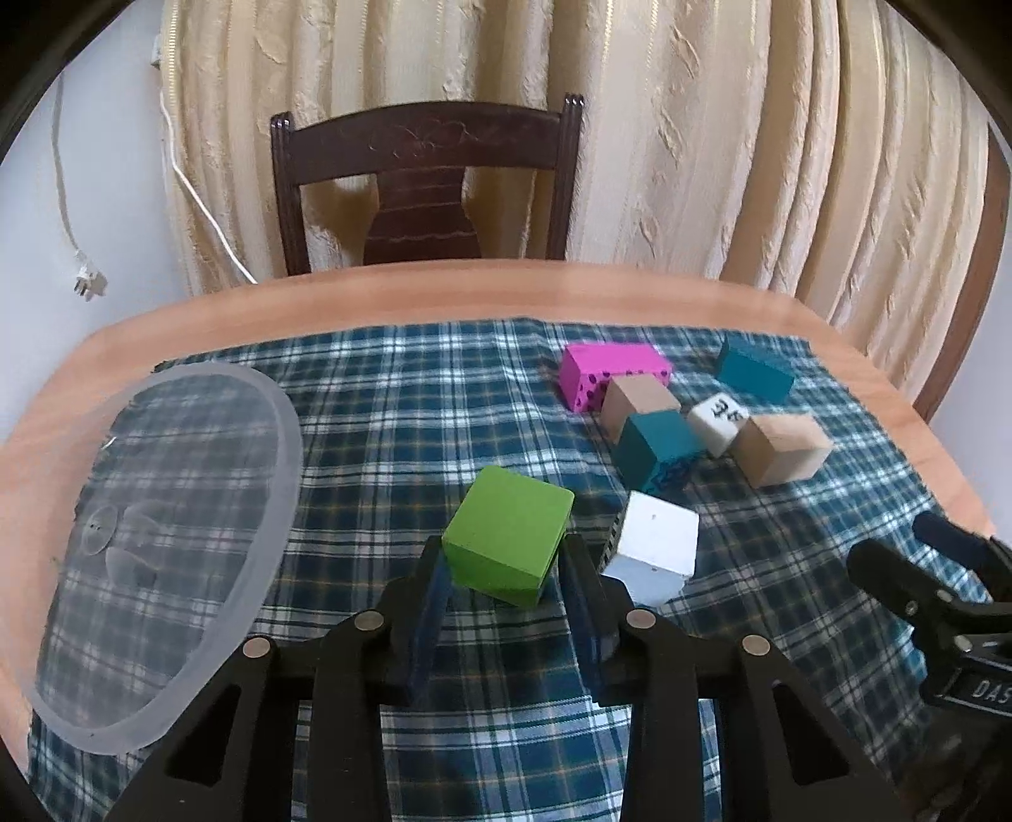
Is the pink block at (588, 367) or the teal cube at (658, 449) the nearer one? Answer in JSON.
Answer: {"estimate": "teal cube"}
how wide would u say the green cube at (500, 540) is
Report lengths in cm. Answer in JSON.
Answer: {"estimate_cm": 3.0}
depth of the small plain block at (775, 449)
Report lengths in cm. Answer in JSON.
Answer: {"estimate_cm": 16.8}
